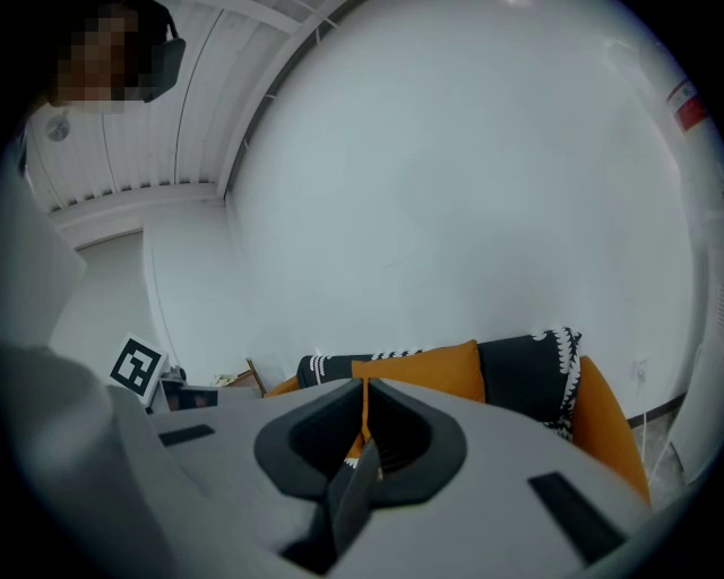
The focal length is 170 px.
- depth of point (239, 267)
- 1693 mm
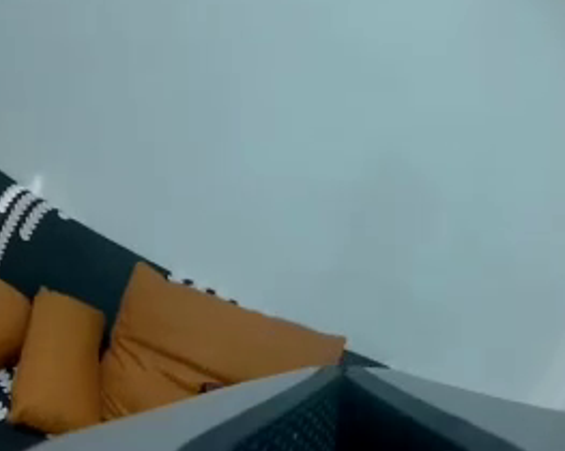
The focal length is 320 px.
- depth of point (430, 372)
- 848 mm
